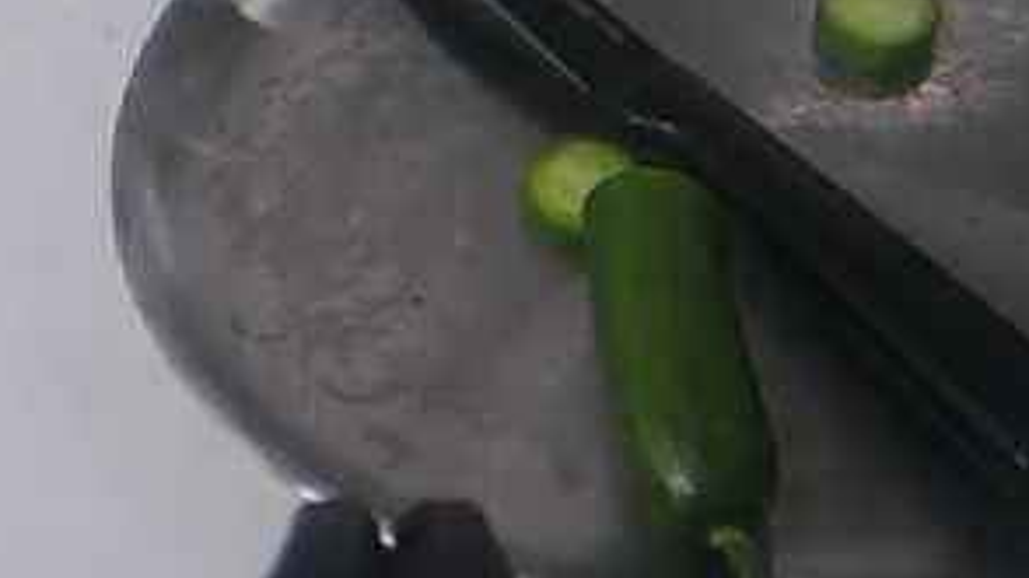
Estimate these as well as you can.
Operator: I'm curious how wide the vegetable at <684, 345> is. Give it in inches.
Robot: 1 in.
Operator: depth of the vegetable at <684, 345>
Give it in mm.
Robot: 280 mm.
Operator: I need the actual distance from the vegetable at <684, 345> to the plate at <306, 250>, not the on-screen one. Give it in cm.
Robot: 8 cm.
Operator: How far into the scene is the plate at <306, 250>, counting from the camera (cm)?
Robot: 33 cm.
